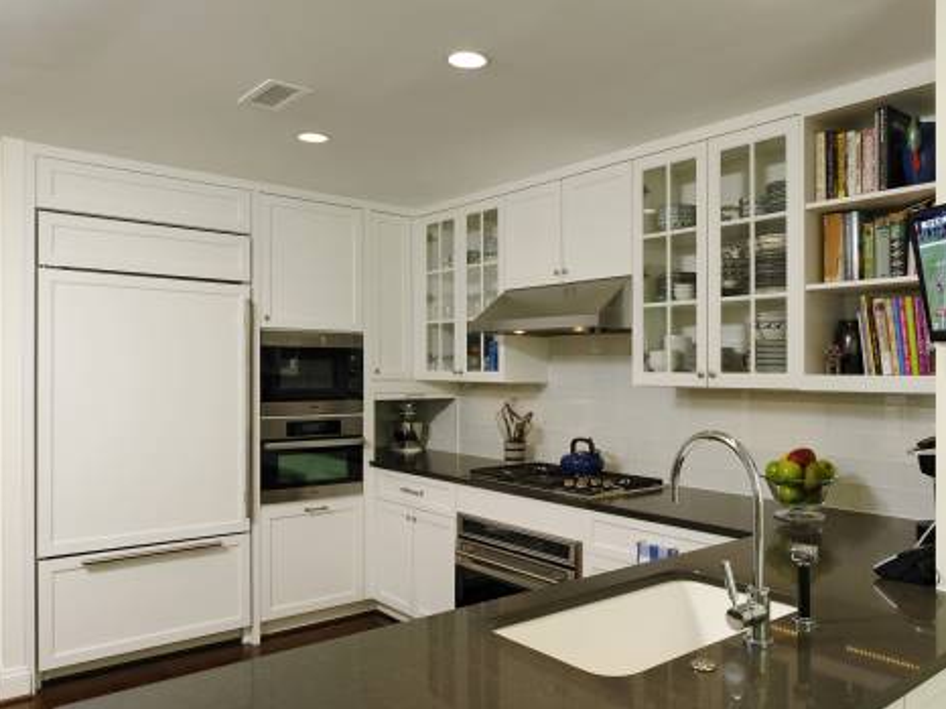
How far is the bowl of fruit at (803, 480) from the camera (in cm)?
264.3
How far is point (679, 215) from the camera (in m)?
3.055
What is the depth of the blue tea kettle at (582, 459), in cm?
356.2
